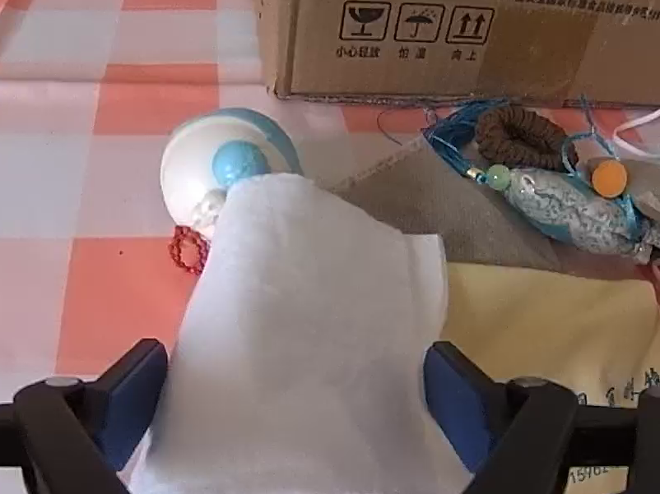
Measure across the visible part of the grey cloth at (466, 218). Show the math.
Actual size ≈ 7.7 cm
Opposite edges: (377, 165), (553, 271)
Apparent size = √((553 − 377)² + (271 − 165)²) = 205 px
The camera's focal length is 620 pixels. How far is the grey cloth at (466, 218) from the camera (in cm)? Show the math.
Distance = focal length × actual size / apparent size = 620 × 7.7 / 205 = 23.3 cm
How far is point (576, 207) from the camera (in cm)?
20.5
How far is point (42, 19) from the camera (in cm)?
31.1
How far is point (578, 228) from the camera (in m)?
0.206
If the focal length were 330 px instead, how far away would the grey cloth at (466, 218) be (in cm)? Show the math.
Distance = focal length × actual size / apparent size = 330 × 7.7 / 205 = 12.4 cm
